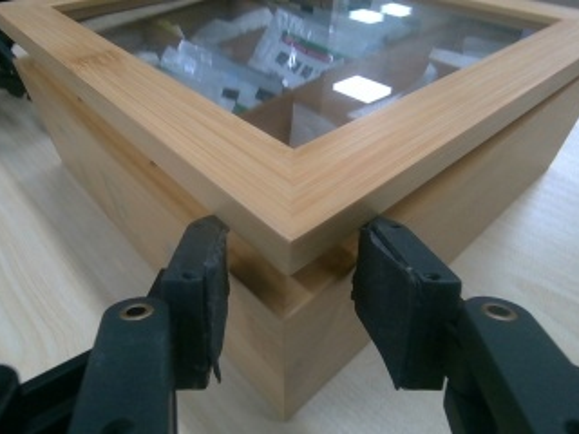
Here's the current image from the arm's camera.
Input: Depth to the surface at <525, 80>, please. In m, please. Number only.
Output: 0.145
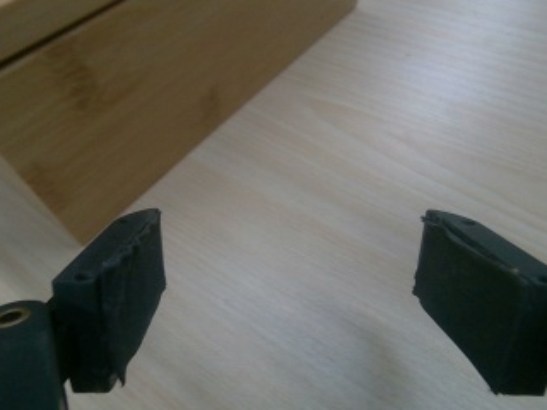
Input: Depth to the surface at <16, 210>, please. In m, please. Number only.
Output: 0.159
